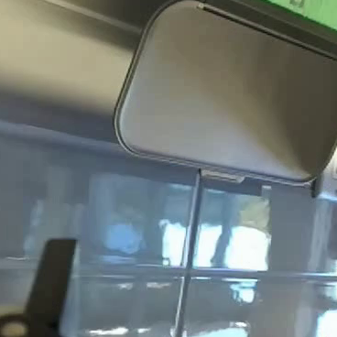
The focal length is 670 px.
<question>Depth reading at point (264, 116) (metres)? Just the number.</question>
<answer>0.534</answer>
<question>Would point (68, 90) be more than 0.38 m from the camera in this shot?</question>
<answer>Yes</answer>
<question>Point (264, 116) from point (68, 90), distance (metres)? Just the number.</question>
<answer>0.158</answer>
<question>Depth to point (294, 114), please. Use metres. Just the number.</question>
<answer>0.553</answer>
